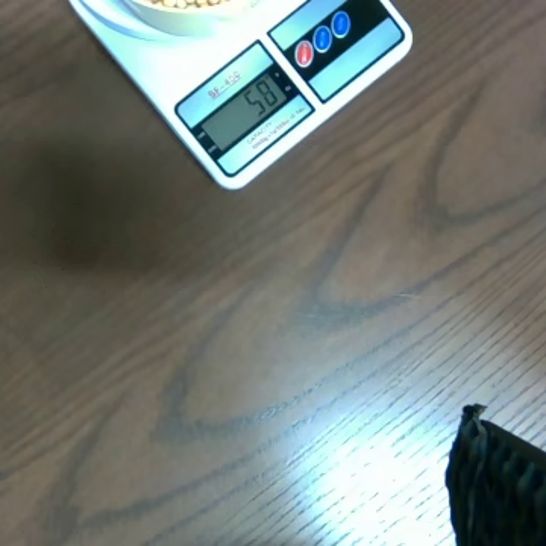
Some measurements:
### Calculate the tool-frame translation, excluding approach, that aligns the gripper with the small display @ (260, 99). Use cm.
right 2.3cm / up 3.6cm

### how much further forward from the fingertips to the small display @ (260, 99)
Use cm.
24.3cm

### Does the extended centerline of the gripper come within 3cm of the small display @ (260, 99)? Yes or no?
no

